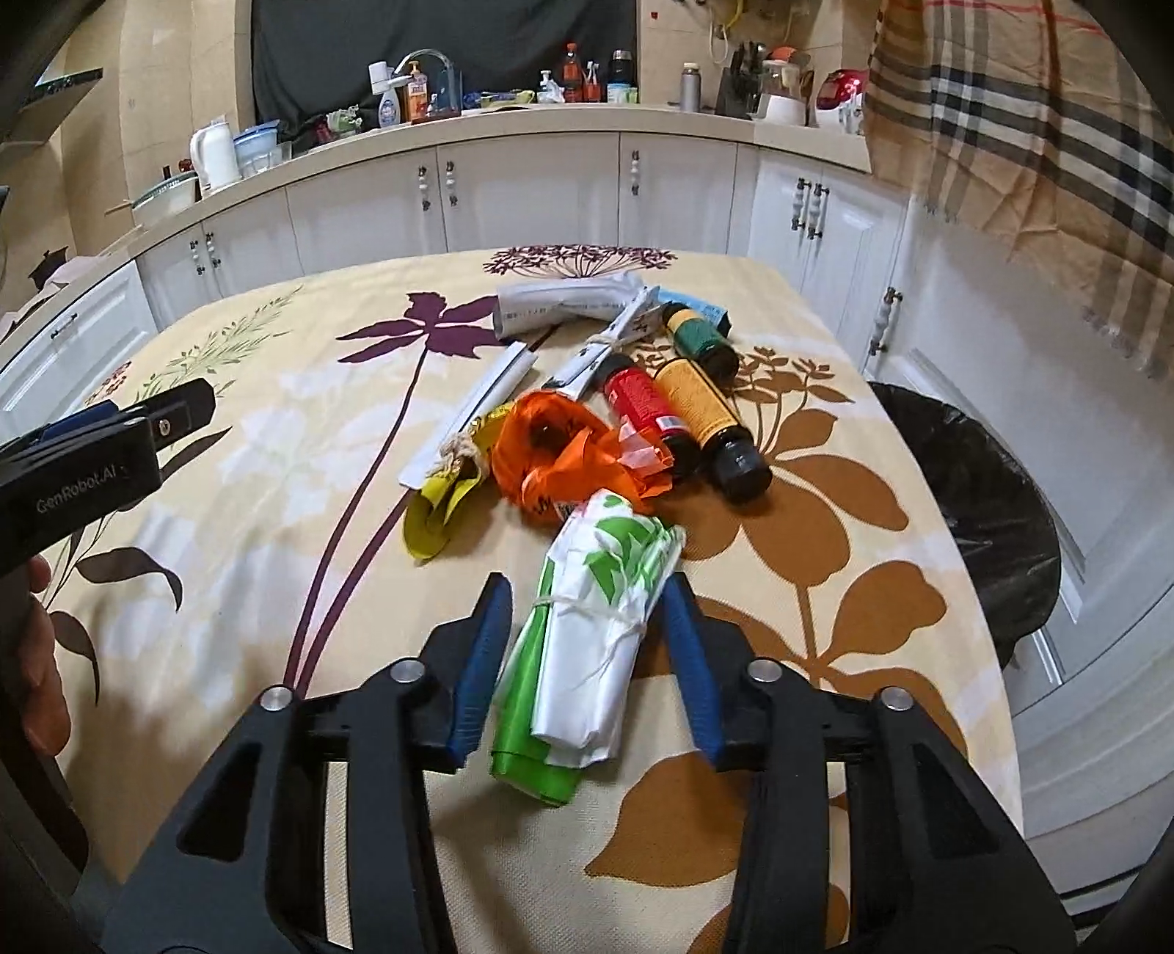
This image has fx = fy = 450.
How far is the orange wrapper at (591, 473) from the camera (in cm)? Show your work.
Physical size ≈ 5.2 cm
Edges: (499, 436), (650, 497)
Size in pixels = √((650 - 499)² + (497 - 436)²) = 163 px
Distance from the camera = focal length × physical size / size in pixels = 450 × 5.2 / 163 = 14.4 cm
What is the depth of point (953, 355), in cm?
43.8
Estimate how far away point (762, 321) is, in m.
0.28
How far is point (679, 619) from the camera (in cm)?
10.3
